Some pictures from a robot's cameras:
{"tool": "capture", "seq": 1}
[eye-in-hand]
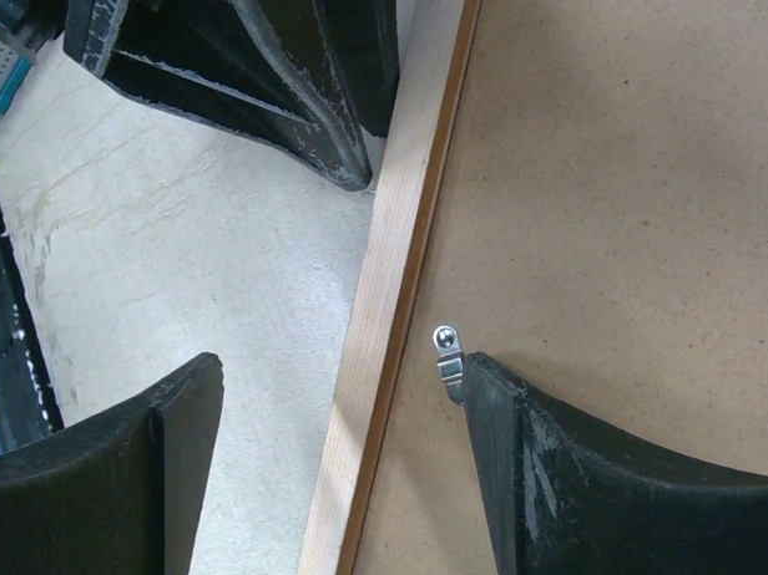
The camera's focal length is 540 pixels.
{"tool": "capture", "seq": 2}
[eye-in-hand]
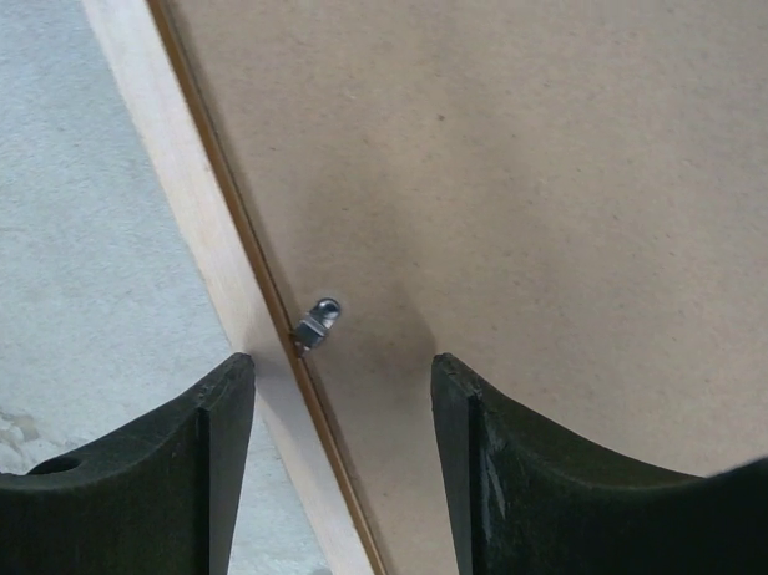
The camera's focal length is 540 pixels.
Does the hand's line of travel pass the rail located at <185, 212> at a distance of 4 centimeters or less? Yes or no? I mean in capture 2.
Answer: no
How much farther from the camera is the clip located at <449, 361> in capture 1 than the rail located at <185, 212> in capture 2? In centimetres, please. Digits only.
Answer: 2.1
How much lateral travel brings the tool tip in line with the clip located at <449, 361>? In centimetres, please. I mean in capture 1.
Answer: 3.1 right
